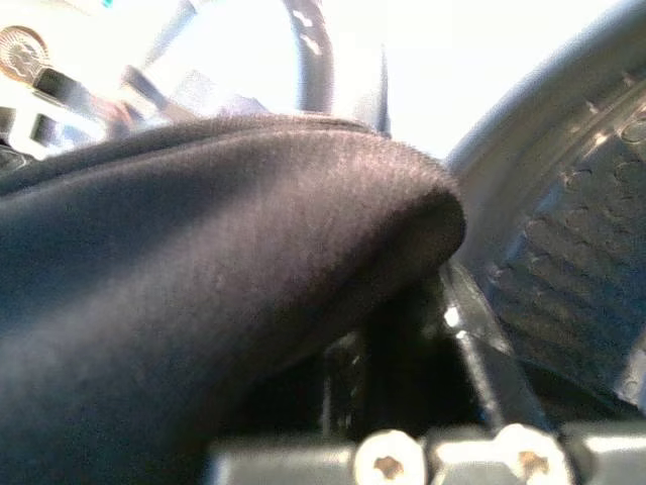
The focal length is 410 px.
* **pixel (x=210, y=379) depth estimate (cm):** 6.7
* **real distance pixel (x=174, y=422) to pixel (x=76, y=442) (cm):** 1.4
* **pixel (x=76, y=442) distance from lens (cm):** 6.3
